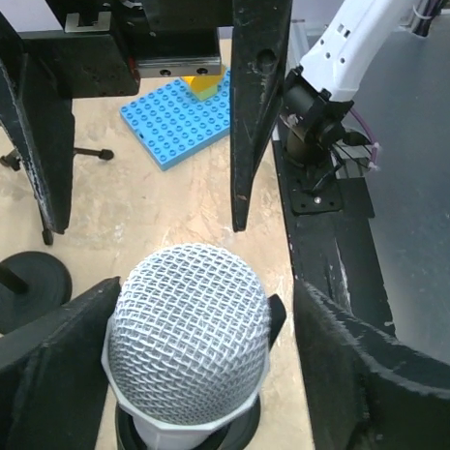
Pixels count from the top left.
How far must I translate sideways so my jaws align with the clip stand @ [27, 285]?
Something like 242 millimeters left.
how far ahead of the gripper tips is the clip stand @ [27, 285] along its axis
203 millimeters from the fingertips.
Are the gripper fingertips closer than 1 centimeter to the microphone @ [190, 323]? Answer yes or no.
No
